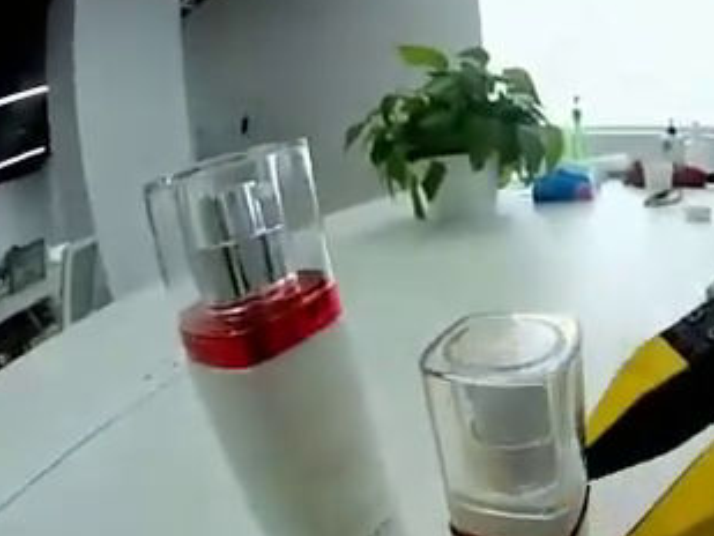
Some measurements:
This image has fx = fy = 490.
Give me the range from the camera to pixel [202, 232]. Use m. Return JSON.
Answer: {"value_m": 0.11}
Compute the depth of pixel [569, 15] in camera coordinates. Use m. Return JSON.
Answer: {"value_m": 2.03}
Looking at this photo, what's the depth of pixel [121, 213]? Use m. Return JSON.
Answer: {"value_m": 2.64}
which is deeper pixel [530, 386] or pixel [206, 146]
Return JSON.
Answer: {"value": "pixel [206, 146]"}
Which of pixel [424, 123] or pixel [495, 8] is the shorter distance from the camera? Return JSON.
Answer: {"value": "pixel [424, 123]"}
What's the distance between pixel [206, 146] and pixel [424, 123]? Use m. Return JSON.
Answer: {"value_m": 3.37}
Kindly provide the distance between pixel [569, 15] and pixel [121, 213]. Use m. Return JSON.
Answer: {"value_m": 2.56}
